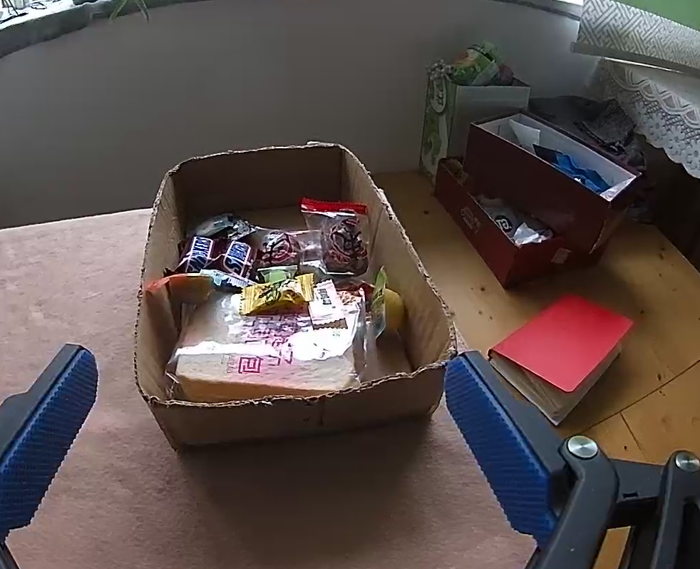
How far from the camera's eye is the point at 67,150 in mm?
715

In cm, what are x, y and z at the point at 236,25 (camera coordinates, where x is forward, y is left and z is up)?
(67.1, 19.0, 46.3)

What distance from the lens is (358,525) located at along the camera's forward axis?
21.6cm

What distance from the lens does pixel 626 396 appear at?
0.562 metres

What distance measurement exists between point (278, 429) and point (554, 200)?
2.066ft

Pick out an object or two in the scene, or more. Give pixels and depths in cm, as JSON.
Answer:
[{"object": "maroon box", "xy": [544, 192], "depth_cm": 69.0}, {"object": "red book", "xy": [562, 346], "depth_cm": 58.4}]

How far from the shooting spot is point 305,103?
0.818m

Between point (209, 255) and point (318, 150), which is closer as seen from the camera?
point (209, 255)

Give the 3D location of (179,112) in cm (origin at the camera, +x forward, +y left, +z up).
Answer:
(74.8, 31.9, 32.8)

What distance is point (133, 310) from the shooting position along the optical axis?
0.319 m

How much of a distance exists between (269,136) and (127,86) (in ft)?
0.991

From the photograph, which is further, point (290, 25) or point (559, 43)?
point (559, 43)

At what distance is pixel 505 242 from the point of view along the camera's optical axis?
27.49 inches

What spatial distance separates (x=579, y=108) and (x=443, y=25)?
0.396 metres

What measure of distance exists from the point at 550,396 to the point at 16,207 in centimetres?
106.9

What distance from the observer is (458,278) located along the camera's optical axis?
0.741m

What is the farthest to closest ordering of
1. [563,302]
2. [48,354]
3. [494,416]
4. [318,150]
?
[563,302]
[318,150]
[48,354]
[494,416]

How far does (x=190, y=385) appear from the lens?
0.757 feet
